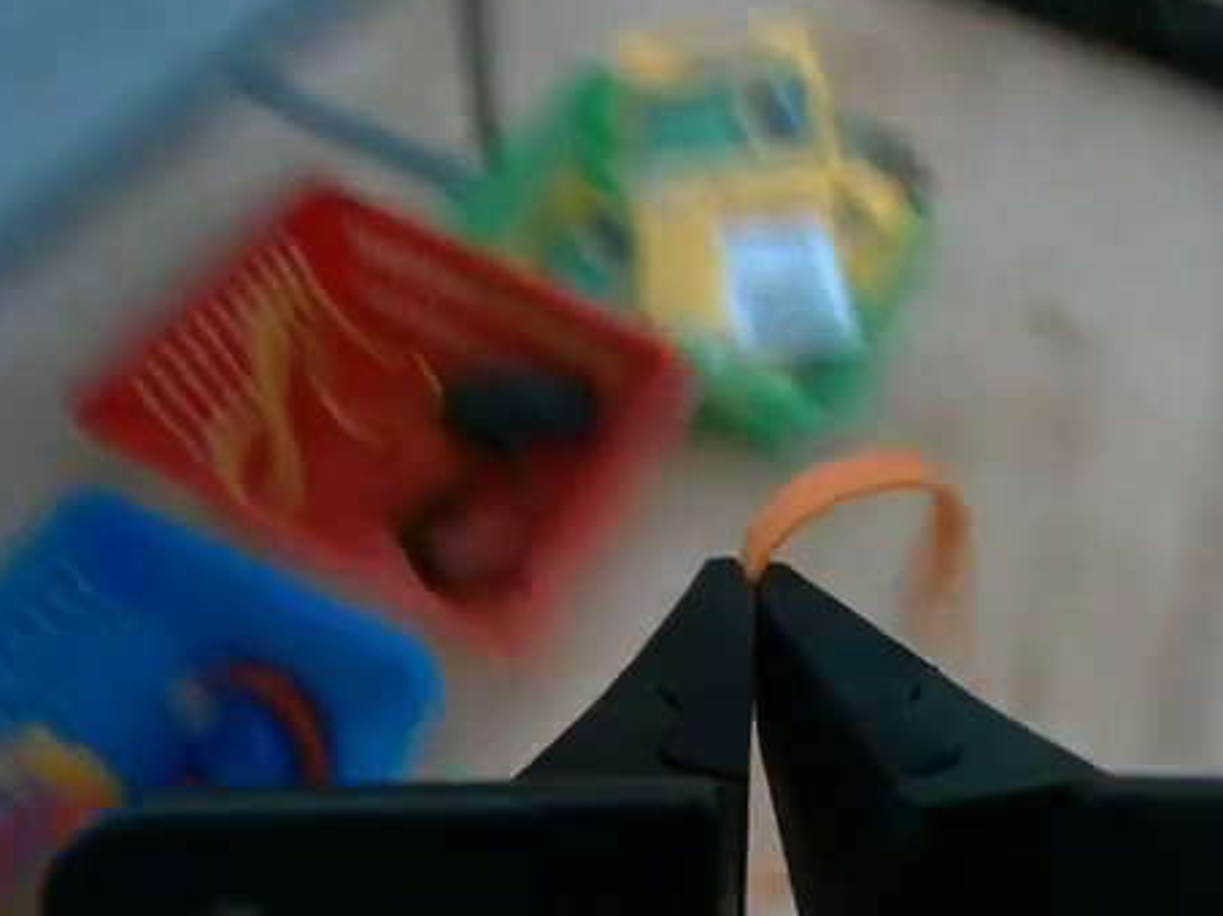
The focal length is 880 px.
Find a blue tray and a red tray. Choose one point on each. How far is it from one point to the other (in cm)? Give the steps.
Blue tray: pixel (117, 606), depth ≈ 24.6 cm
Red tray: pixel (268, 398), depth ≈ 29.9 cm
Offset in the image plane ≈ 6.4 cm
Depth offset = 29.9 - 24.6 = 5.3 cm
Total distance = √(offset in the image plane² + depth offset²) = √(6.4² + 5.3²) = 8.3 cm
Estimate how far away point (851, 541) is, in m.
0.31
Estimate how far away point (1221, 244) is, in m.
0.42
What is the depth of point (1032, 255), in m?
0.40
